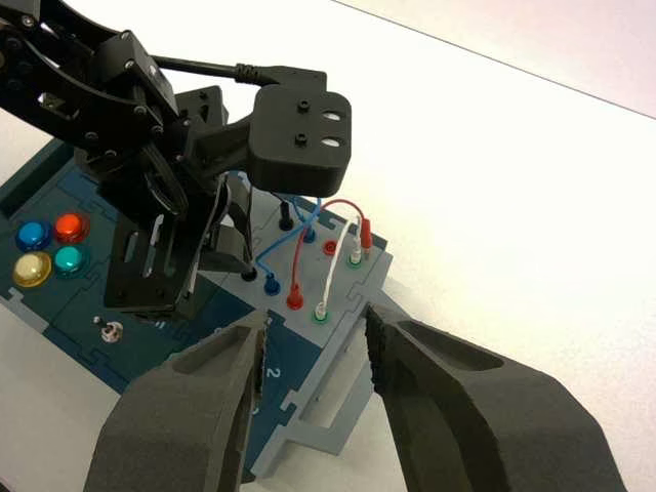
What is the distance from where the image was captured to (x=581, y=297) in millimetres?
453

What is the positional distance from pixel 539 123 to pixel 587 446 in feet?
1.828

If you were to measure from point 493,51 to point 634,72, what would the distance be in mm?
166

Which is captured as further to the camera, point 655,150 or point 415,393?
point 655,150

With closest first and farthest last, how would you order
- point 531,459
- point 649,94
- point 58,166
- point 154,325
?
point 531,459
point 154,325
point 58,166
point 649,94

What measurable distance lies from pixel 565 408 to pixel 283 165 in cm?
14.4

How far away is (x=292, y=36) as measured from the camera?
623mm

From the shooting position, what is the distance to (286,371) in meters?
0.327

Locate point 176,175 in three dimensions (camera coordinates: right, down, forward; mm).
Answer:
(-77, -36, 215)

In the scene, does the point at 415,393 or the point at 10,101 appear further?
the point at 10,101

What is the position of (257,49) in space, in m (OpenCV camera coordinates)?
(-0.100, -0.279, 0.610)

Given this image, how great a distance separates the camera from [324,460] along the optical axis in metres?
0.377

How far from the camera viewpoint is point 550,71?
1.947ft

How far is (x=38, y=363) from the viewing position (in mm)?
405

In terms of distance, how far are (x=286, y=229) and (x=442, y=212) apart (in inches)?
7.85

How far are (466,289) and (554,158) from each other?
0.206 metres

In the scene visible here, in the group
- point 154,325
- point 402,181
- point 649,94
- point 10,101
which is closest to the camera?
point 10,101

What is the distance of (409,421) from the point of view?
0.111 meters

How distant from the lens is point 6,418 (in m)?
0.381

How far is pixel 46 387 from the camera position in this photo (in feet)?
1.297

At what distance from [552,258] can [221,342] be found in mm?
450

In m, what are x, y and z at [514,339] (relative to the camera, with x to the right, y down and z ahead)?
(0.177, 0.090, 0.432)

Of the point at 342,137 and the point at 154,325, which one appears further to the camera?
the point at 154,325
